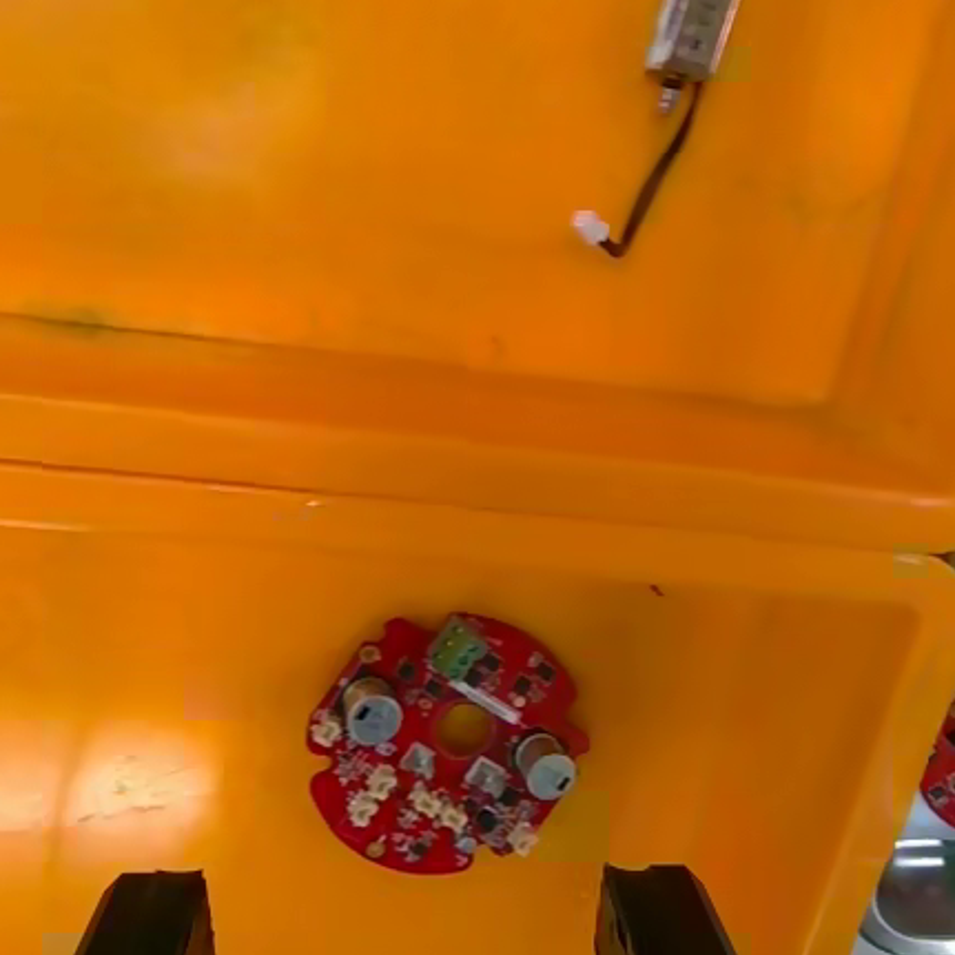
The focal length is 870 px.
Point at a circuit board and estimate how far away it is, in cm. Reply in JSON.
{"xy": [393, 776], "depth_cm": 27.8}
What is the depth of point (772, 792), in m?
0.28
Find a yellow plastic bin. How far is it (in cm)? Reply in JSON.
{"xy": [65, 687], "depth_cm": 27.4}
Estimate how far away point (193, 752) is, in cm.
28.7
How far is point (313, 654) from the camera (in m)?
0.28
